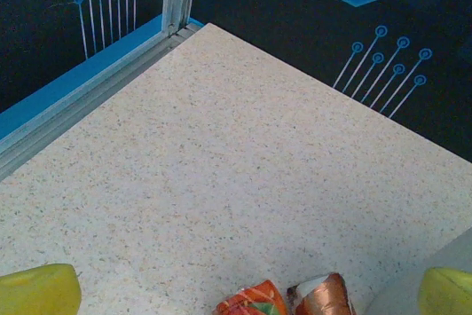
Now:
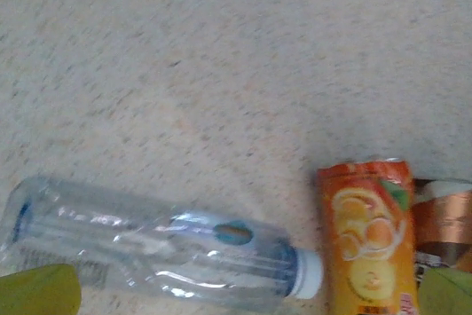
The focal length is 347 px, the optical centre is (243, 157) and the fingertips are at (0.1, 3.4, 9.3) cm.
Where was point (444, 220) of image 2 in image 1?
[317, 312]
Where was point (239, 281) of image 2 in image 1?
out of view
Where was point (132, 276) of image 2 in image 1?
out of view
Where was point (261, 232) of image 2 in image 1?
out of view
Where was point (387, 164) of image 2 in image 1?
[252, 288]
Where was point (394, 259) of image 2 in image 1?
out of view
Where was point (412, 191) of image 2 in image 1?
[281, 300]
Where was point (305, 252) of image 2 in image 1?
out of view
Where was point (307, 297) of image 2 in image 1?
out of view
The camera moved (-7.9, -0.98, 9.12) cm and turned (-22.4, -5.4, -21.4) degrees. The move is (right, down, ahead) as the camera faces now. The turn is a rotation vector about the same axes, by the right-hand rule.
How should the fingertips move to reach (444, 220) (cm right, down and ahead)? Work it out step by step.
In image 1: (317, 312)
Lens distortion: small
Corrected for the turn = (317, 312) rotated by (22.4, 5.4, 21.4) degrees = (309, 191)
Parallax in x = 309 − 444 = -135 px
Pixels from centre = 309 − 243 = 66 px
Depth = (focal length × move right − pixels from centre × move ahead) / parallax = (347 × (-7.9) − 66 × 9.12) / (-135) = (-2741.3 − 601.92) / (-135) = -3343.22 / (-135) = 24.8 cm
Right of the camera ≈ 14.6 cm
Down from the camera ≈ 4.5 cm
Offset = (right, down, depth) − fingertips = (14.6, 4.5, 24.8) − (0.1, 3.4, 9.3) = (14.5, 1.1, 15.5) cm
Between the fingers? no
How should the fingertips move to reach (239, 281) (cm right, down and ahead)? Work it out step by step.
In image 1: out of view, so can't triangulate
Depth ≈ 23.4 cm
Right of the camera = (x − centre x) × depth / focal length = (239 − 243) × 23.4 / 347 = -0.3 cm
Down from the camera = (y − centre y) × depth / focal length = (281 − 157) × 23.4 / 347 = 8.4 cm
Offset = (right, down, depth) − fingertips = (-0.3, 8.4, 23.4) − (0.1, 3.4, 9.3) = (-0.4, 5.0, 14.1) cm
Between the fingers? no
